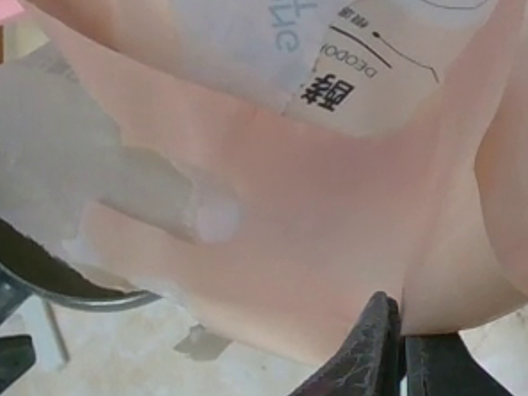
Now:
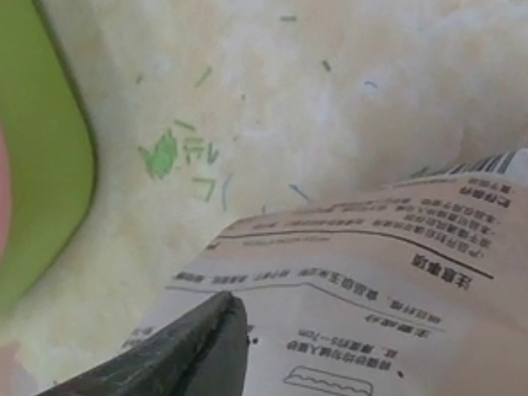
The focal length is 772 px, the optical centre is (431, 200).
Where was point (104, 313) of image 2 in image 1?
hidden
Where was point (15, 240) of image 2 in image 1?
out of view
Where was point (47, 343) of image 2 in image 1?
hidden
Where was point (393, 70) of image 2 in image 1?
out of view
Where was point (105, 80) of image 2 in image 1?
out of view
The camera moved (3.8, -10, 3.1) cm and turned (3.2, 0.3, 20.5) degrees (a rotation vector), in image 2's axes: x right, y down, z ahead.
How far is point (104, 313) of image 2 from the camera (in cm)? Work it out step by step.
In image 1: hidden, so can't triangulate
Depth ~ 46.6 cm
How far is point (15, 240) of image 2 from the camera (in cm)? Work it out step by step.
In image 1: out of view, so can't triangulate
Depth ~ 40.3 cm
